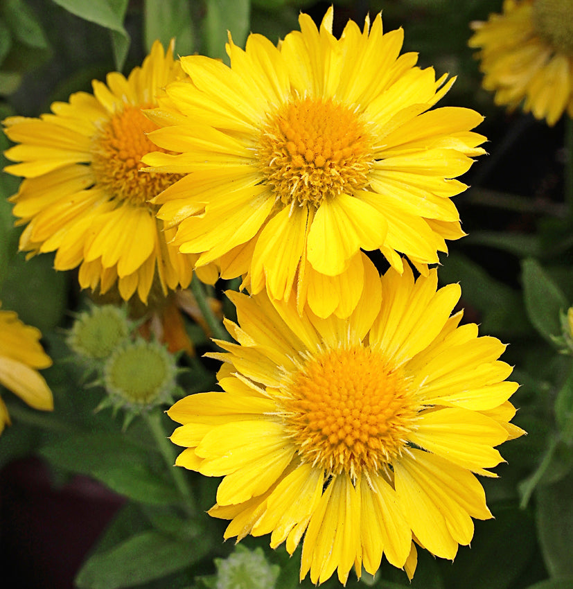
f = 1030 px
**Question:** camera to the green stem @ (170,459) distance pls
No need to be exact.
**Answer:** ~10 in.

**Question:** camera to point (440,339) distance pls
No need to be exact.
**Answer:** ~8 in.

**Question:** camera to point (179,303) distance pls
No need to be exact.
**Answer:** ~10 in.

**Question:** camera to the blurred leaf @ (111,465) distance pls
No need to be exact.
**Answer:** ~10 in.

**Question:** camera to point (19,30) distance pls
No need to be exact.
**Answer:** ~12 in.

